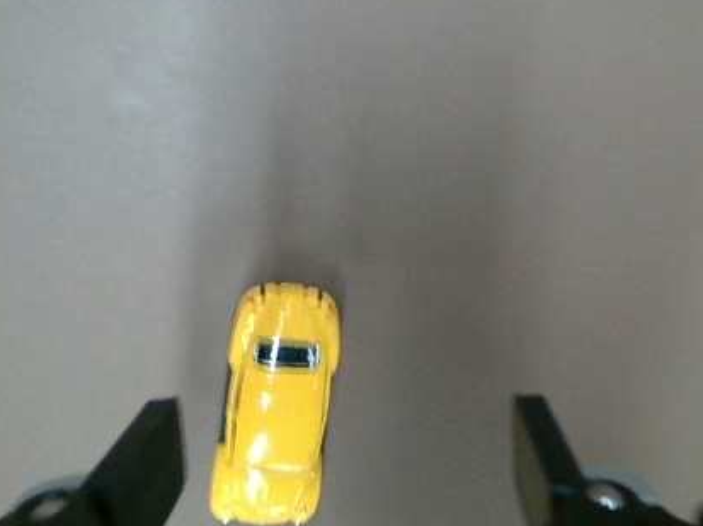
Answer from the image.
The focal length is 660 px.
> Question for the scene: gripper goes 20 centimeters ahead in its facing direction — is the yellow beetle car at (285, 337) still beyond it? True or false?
False.
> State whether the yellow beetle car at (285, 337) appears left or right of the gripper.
Left.
